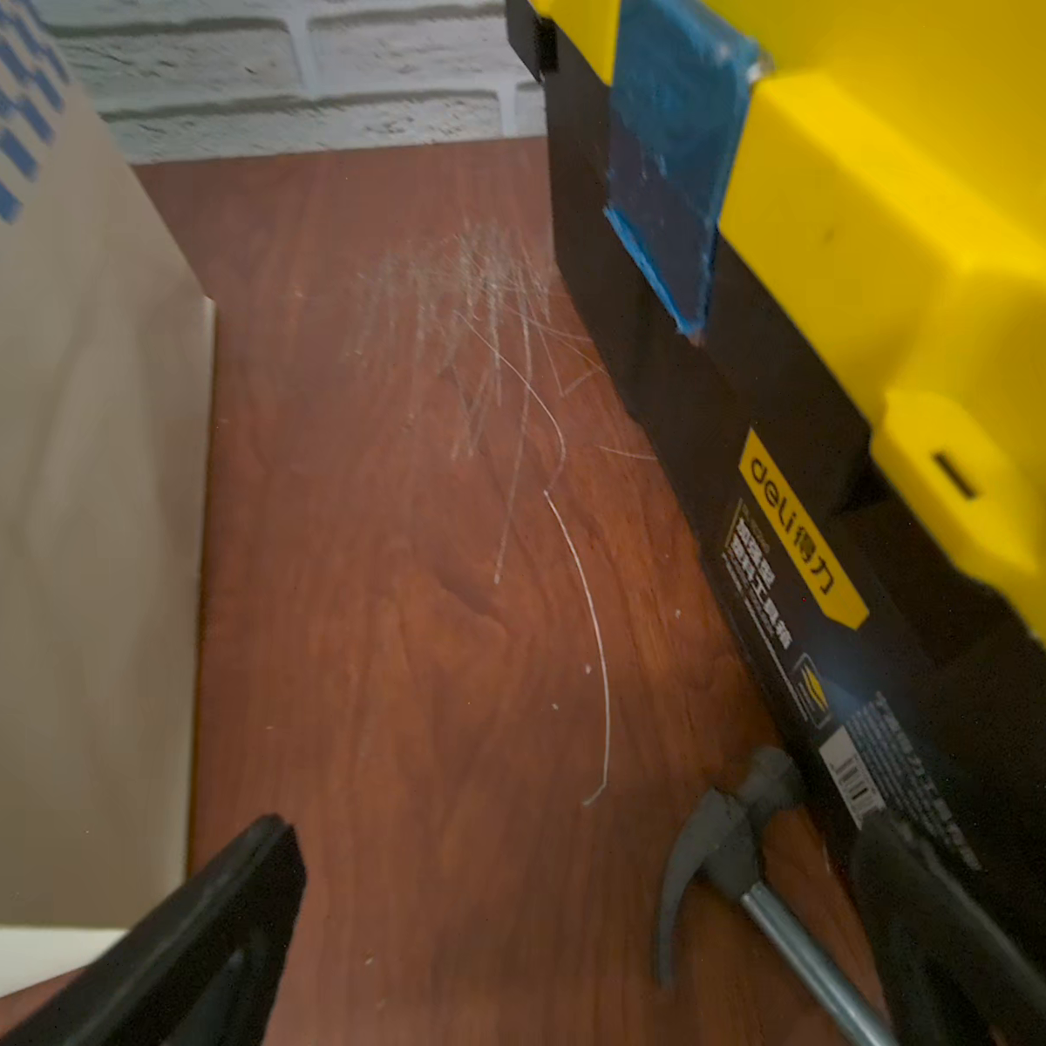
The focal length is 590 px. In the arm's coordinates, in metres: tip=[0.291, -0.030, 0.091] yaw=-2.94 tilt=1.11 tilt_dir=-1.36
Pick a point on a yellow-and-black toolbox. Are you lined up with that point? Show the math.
Yellow-and-black toolbox: pixel (1008, 277)
Where the gripper would land, going straight down: (594, 909)
Offset right in the picture ≈ 0.049 m
Offset up in the picture ≈ 0.043 m
Picture right, in the arm's axes = (cos(yaw), sin(yaw)) = (cos(-2.94), sin(-2.94)) = (-0.980, -0.200)
Picture up, in the arm's axes = (-sin(yaw), cos(yaw)) = (0.200, -0.980)
Move = offset right × picture right + offset up × picture up = 0.049 × (-0.980, -0.200) + 0.043 × (0.200, -0.980) = (-0.039, -0.052) m
Target = tip + move = (0.291, -0.030) + (-0.039, -0.052) = (0.252, -0.082) m
Length of the move = √((-0.039)² + (-0.052)²) = 0.065 m
Lined up (within 0.02 m)? 0.065 ≥ 0.02, so no
